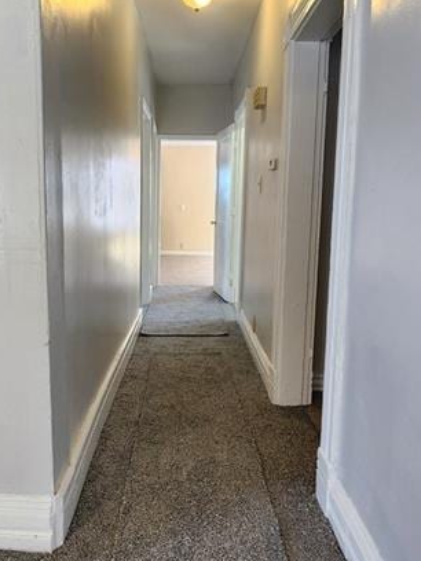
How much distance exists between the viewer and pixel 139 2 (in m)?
3.24

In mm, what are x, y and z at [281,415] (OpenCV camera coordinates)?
(346, 681, 2407)

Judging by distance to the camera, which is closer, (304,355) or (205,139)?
(304,355)

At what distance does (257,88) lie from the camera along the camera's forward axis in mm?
3186

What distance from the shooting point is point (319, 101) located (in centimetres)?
221

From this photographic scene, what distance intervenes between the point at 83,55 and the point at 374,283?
4.53 feet

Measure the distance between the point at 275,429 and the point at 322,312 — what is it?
761 millimetres

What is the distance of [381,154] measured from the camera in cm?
128

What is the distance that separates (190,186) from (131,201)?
236 inches

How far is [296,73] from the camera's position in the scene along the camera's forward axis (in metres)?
2.19

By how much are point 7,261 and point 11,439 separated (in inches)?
21.6

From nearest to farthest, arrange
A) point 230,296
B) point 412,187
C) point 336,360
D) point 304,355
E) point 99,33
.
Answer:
point 412,187 < point 336,360 < point 99,33 < point 304,355 < point 230,296

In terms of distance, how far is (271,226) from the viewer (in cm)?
275

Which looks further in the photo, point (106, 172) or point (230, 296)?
point (230, 296)

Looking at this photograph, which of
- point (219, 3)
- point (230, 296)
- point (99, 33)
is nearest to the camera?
point (99, 33)

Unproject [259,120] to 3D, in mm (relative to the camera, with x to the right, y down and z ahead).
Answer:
(334, -1157, 3268)

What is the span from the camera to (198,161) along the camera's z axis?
9.06 metres

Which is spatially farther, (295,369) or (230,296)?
(230,296)

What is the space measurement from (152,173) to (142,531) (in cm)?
405

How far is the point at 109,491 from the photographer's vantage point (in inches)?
67.5

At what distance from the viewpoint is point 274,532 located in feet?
5.15

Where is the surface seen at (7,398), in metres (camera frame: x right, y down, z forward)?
(-0.62, 0.35, 1.35)

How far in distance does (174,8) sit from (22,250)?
2870mm
